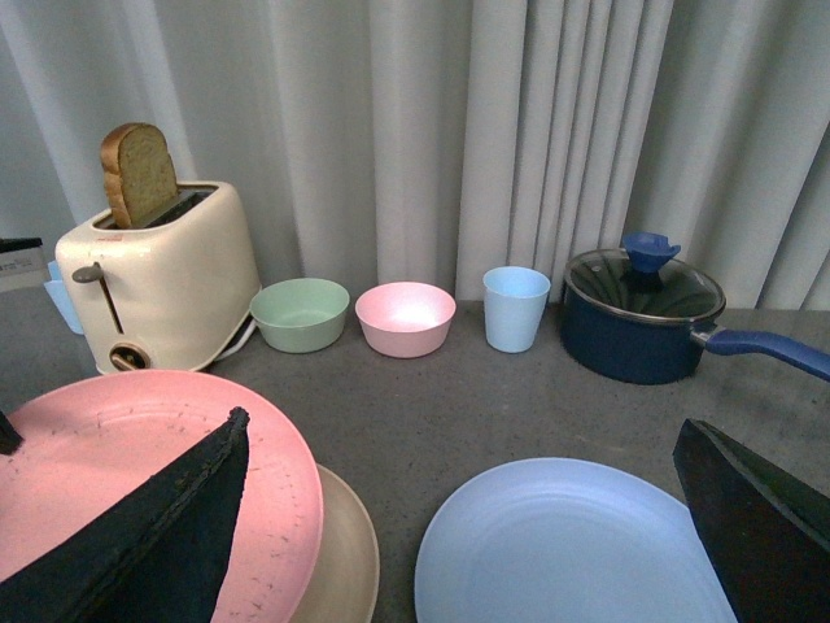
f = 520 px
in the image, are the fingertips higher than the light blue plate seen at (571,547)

yes

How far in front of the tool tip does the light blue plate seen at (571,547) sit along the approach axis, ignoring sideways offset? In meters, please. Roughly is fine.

0.17 meters

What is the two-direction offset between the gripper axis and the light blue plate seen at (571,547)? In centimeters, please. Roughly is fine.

11 centimeters right / 27 centimeters down

